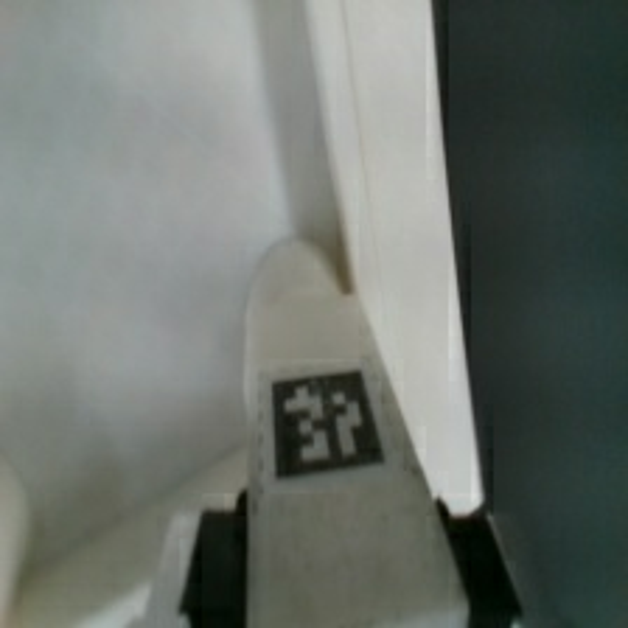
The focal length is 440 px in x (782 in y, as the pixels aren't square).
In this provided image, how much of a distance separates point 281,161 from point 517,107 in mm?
77

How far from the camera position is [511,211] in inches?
5.97

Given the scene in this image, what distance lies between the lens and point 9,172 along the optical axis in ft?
0.43

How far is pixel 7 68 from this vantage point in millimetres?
125

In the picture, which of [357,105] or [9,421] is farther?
[9,421]

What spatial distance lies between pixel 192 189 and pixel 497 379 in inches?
4.53

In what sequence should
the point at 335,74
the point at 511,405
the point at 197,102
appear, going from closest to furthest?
the point at 335,74, the point at 197,102, the point at 511,405

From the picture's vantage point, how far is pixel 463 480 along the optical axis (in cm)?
14.4

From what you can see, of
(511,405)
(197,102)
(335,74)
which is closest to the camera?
(335,74)

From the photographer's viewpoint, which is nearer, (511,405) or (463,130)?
(463,130)

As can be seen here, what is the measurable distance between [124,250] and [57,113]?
2.8 centimetres

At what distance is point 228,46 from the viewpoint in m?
0.13

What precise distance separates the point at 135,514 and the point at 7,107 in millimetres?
84

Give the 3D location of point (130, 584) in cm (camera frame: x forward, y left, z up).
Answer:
(14.0, 5.9, -4.9)

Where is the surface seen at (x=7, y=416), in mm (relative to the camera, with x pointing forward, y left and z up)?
(146, 103, -20)

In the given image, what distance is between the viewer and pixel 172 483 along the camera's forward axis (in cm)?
15.8

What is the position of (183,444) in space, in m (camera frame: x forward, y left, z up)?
(0.156, 0.047, -0.027)

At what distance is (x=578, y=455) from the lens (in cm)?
17.6

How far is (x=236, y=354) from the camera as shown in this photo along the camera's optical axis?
15.1 centimetres

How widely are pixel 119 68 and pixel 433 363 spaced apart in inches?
4.08

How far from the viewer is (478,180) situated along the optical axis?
0.486 feet

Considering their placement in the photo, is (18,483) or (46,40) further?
(18,483)

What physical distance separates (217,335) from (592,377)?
0.14 metres
